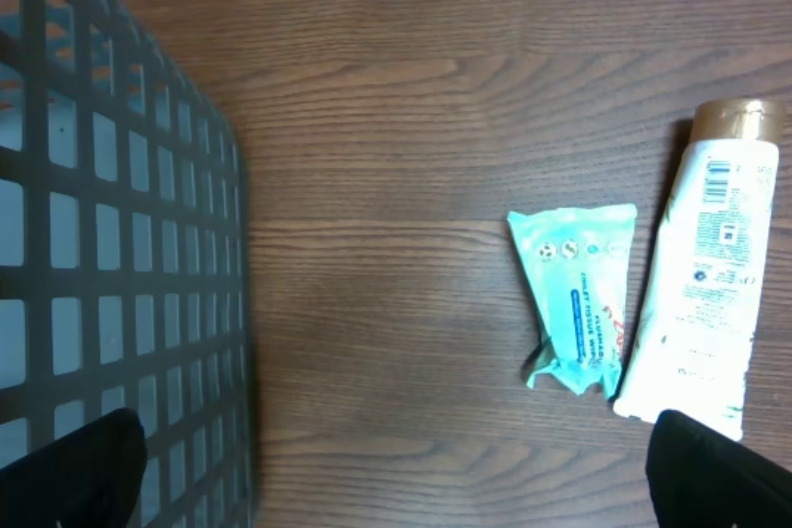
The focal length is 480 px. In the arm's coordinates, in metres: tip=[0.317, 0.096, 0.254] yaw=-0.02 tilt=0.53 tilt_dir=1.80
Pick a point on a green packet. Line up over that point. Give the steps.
Green packet: at (571, 241)
Where the gripper would land: (439, 334)
Gap right in the image ~ 0.088 m
Gap up in the image ~ 0.065 m
Image right, in the arm's axes = (cos(yaw), sin(yaw)) = (cos(-0.02), sin(-0.02)) = (1.000, -0.020)
Image up, in the arm's axes = (-sin(yaw), cos(yaw)) = (0.020, 1.000)
Move = gap right * image right + gap up * image up = 0.088 * (1.000, -0.020) + 0.065 * (0.020, 1.000) = (0.089, 0.063) m
Target = tip + move = (0.317, 0.096) + (0.089, 0.063) = (0.406, 0.159) m
Distance to move = sqrt(0.089**2 + 0.063**2) = 0.109 m
Lined up to begin with (within 0.02 m)? 0.109 >= 0.02, so no
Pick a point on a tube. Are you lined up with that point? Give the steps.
Tube: at (686, 376)
Where the gripper would land: (439, 334)
Gap right in the image ~ 0.159 m
Gap up in the image ~ -0.023 m
Image right, in the arm's axes = (cos(yaw), sin(yaw)) = (cos(-0.02), sin(-0.02)) = (1.000, -0.020)
Image up, in the arm's axes = (-sin(yaw), cos(yaw)) = (0.020, 1.000)
Move = gap right * image right + gap up * image up = 0.159 * (1.000, -0.020) + (-0.023) * (0.020, 1.000) = (0.159, -0.026) m
Target = tip + move = (0.317, 0.096) + (0.159, -0.026) = (0.476, 0.070) m
Distance to move = sqrt(0.159**2 + (-0.026)**2) = 0.161 m
Lined up (within 0.02 m)? 0.161 >= 0.02, so no
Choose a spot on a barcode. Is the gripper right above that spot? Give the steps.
Barcode: at (718, 167)
Where the gripper would land: (439, 334)
Gap right in the image ~ 0.174 m
Gap up in the image ~ 0.108 m
Image right, in the arm's axes = (cos(yaw), sin(yaw)) = (cos(-0.02), sin(-0.02)) = (1.000, -0.020)
Image up, in the arm's axes = (-sin(yaw), cos(yaw)) = (0.020, 1.000)
Move = gap right * image right + gap up * image up = 0.174 * (1.000, -0.020) + 0.108 * (0.020, 1.000) = (0.176, 0.105) m
Target = tip + move = (0.317, 0.096) + (0.176, 0.105) = (0.493, 0.201) m
Distance to move = sqrt(0.176**2 + 0.105**2) = 0.205 m
Lined up (within 0.02 m)? 0.205 >= 0.02, so no
